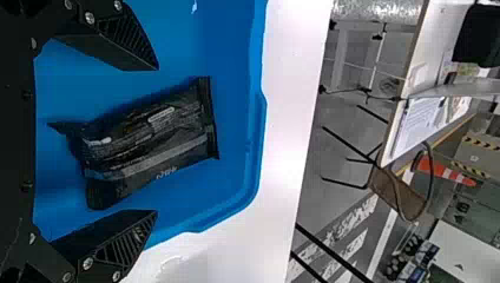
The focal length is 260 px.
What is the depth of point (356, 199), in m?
3.06
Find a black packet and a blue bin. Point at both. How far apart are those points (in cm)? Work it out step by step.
Black packet: pixel (153, 138), depth: about 22.5 cm
Blue bin: pixel (205, 39), depth: about 24.0 cm
Offset across the image: about 10.3 cm
Depth offset = 24.0 - 22.5 = 1.5 cm
Distance = sqrt(offset across the image^2 + depth offset^2) = sqrt(10.3^2 + 1.5^2) = 10.4 cm
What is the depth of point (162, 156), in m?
0.24
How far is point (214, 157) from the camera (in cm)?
28.2
